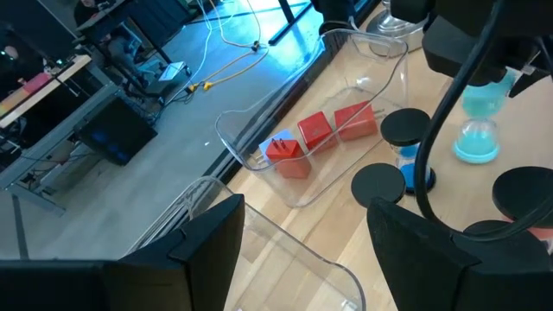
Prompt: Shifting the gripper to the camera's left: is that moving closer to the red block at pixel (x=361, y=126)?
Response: no

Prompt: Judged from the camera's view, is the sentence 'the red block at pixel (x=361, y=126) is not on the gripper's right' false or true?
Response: false

